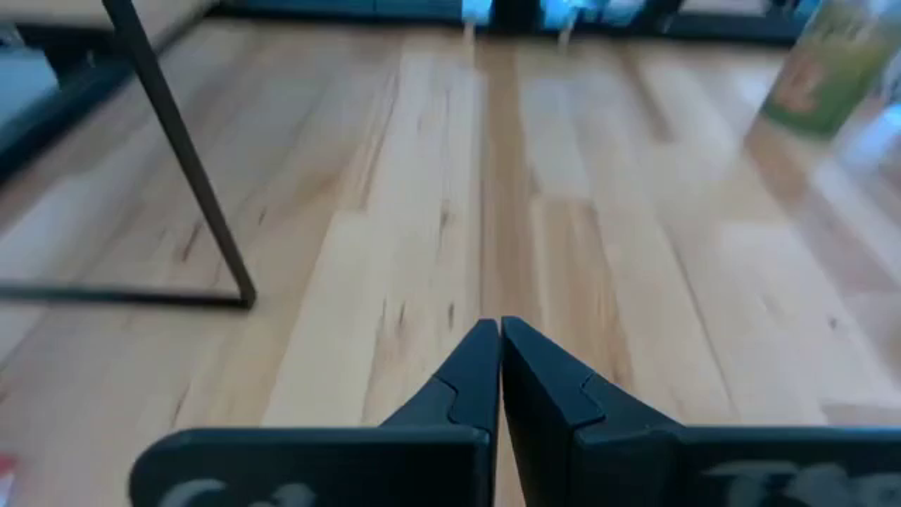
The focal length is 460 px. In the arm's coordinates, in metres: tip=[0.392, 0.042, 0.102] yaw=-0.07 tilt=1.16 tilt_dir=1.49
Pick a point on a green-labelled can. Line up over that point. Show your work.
Green-labelled can: pixel (849, 42)
Where the gripper would land: (470, 498)
Gap right in the picture ~ 0.284 m
Gap up in the picture ~ 0.292 m
Picture right, in the arm's axes = (cos(yaw), sin(yaw)) = (cos(-0.07), sin(-0.07)) = (0.998, -0.070)
Picture up, in the arm's axes = (-sin(yaw), cos(yaw)) = (0.070, 0.998)
Move = gap right * picture right + gap up * picture up = 0.284 * (0.998, -0.070) + 0.292 * (0.070, 0.998) = (0.304, 0.272) m
Goal = tip + move = (0.392, 0.042) + (0.304, 0.272) = (0.696, 0.314) m
Length of the move = sqrt(0.304**2 + 0.272**2) = 0.408 m
Lined up before the move (within 0.02 m)? 0.408 >= 0.02, so no
